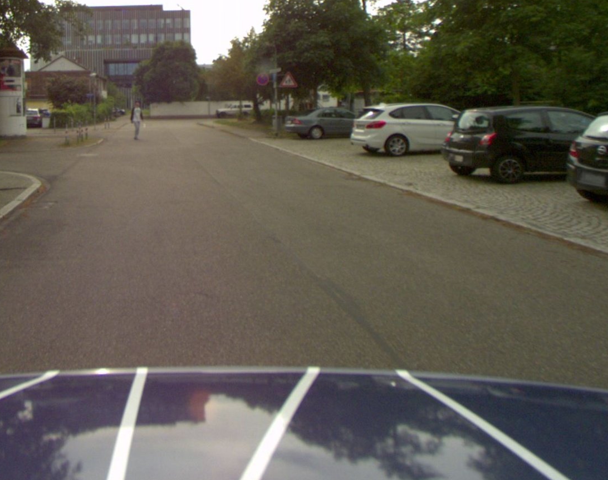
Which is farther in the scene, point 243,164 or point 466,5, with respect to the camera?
point 466,5

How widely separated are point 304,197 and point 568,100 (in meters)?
20.8

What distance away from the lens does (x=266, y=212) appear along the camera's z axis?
26.6ft

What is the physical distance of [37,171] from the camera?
39.4ft

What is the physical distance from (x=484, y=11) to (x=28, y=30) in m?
20.2

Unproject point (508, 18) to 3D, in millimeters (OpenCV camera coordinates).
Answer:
(6117, -6879, 17176)

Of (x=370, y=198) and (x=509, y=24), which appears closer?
(x=370, y=198)

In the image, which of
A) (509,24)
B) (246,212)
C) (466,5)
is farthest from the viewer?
(466,5)

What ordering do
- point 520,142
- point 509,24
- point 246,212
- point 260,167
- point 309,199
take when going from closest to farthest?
point 246,212 → point 309,199 → point 520,142 → point 260,167 → point 509,24

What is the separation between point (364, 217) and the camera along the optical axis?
27.8 ft

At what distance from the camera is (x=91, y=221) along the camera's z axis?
277 inches

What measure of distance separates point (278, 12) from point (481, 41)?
1100 centimetres

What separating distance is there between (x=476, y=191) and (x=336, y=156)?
680cm

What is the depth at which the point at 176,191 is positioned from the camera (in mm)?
9655

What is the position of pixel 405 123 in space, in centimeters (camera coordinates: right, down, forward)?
(281, -344, 1609)

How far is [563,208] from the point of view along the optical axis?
9645 mm

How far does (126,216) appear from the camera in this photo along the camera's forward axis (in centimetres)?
739

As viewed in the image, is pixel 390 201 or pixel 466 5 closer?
pixel 390 201

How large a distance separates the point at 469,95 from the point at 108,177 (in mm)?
25751

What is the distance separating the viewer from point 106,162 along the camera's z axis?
14.1 meters

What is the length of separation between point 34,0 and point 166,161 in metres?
13.3

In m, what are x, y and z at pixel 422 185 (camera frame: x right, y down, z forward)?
(2.31, -1.21, 11.94)

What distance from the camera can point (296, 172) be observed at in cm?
1334
